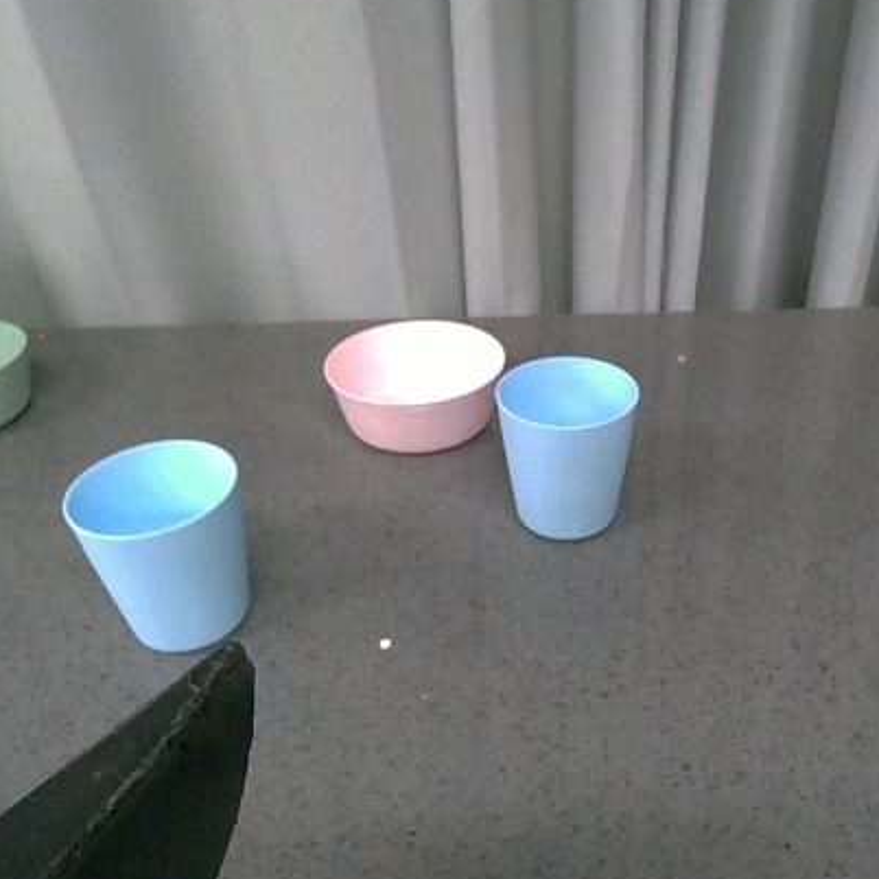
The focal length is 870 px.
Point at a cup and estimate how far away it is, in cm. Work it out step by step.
Location: (171, 556)
Endpoints: (126, 450), (231, 630)
Size in the image = sqrt((231 - 126)^2 + (630 - 450)^2) = 208 px
Real size: about 10.1 cm
Depth = focal length * real size / size in the image = 870 * 10.1 / 208 = 42.2 cm
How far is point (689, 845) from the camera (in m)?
0.333
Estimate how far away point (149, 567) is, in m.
0.383
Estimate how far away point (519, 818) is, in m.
0.343
